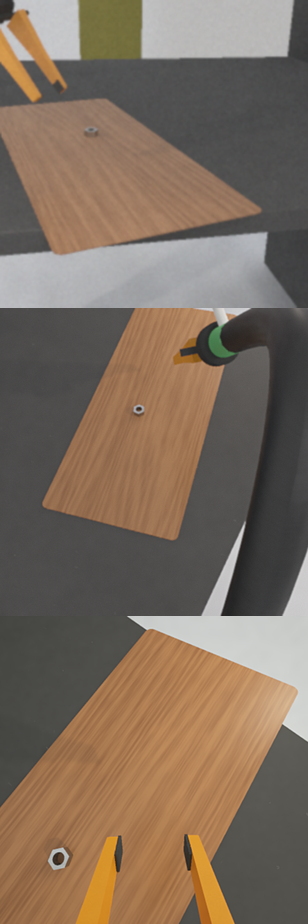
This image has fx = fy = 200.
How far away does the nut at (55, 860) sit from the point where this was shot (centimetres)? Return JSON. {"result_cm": 20.4}
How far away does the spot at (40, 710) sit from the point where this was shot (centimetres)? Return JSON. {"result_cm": 26.9}
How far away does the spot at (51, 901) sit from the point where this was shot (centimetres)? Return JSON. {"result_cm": 19.7}
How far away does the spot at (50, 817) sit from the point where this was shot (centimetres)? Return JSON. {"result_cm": 22.2}
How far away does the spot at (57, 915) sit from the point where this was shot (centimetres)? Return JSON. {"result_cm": 19.3}
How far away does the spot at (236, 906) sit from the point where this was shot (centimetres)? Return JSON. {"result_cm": 18.8}
